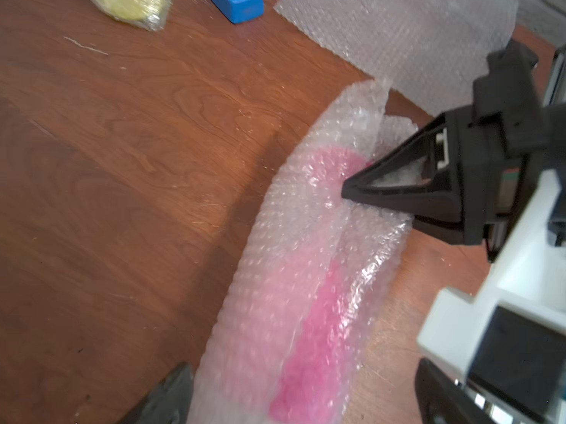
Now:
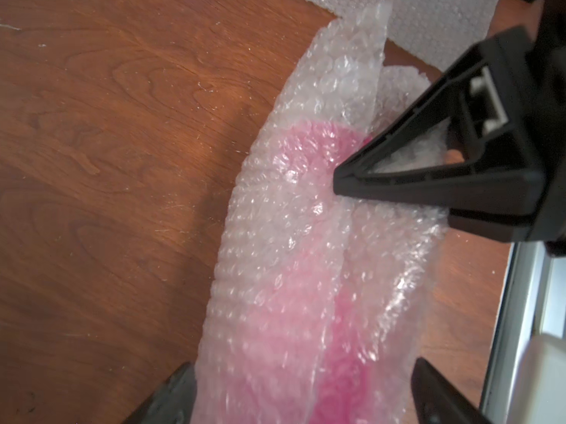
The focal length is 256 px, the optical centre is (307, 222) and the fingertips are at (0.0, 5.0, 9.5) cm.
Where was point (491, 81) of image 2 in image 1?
[446, 137]
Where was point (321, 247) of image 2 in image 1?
[326, 228]
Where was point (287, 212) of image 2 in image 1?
[307, 203]
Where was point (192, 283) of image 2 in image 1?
[217, 268]
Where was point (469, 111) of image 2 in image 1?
[434, 154]
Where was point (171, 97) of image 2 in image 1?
[216, 118]
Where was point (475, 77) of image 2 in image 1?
[439, 133]
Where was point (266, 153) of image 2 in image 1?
[298, 163]
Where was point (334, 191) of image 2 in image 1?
[341, 195]
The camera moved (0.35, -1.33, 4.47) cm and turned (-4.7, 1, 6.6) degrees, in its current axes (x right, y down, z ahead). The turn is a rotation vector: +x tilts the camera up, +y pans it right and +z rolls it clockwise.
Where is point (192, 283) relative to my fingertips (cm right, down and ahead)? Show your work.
Same point in image 1: (217, 268)
Lens distortion: small
With the camera's turn undone = (217, 268) rotated by (4.7, -1, -6.6) degrees = (218, 257)
Shift in x = 218 - 192 = 26 px
Pixels from centre = 218 - 307 = -89 px
Depth = (focal length * move right - pixels from centre * move ahead) / shift = (256 * 0.35 - (-89) * 4.47) / 26 = (89.6 - (-397.83)) / 26 = 487.43 / 26 = 18.7 cm
Right of the camera ~ -8.4 cm
Down from the camera ~ 4.2 cm
From the fingertips = (right, down, depth) - fingertips = (-8.4, 4.2, 18.7) - (0.0, 5.0, 9.5) = (-8.4, -0.8, 9.2) cm
Would closing now pinch that exact spot? no
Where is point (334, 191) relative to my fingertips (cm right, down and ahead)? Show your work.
Same point in image 1: (341, 195)
Lens distortion: small, but non-square pixels can throw off triangulation
Depth ~ 13.7 cm
Right of the camera = (x - centre x) * depth / focal length = (334 - 307) * 13.7 / 256 = 1.4 cm
Down from the camera = (y - centre y) * depth / focal length = (191 - 222) * 13.7 / 256 = -1.7 cm
From the fingertips = (right, down, depth) - fingertips = (1.4, -1.7, 13.7) - (0.0, 5.0, 9.5) = (1.4, -6.7, 4.2) cm
Would closing now pinch that exact spot? no
